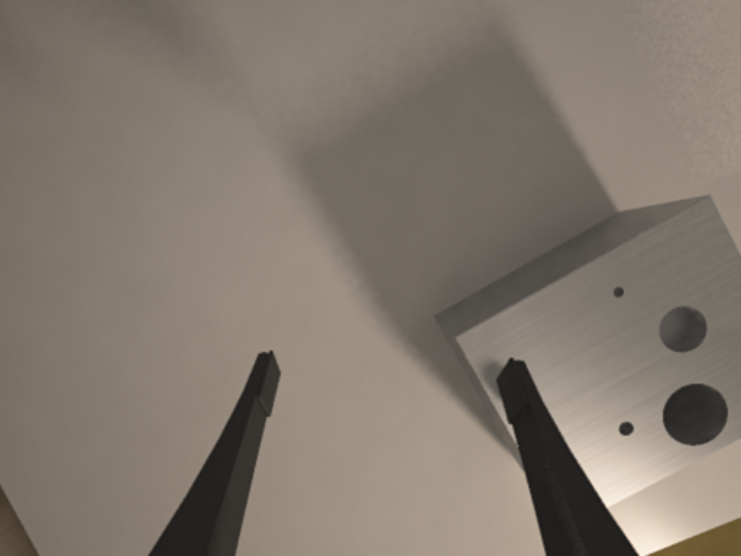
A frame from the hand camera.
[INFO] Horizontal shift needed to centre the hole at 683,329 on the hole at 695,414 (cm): 4
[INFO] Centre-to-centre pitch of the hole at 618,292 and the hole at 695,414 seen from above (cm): 7
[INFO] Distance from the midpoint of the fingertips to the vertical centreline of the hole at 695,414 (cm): 15
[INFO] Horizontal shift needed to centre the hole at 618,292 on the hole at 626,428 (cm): 7
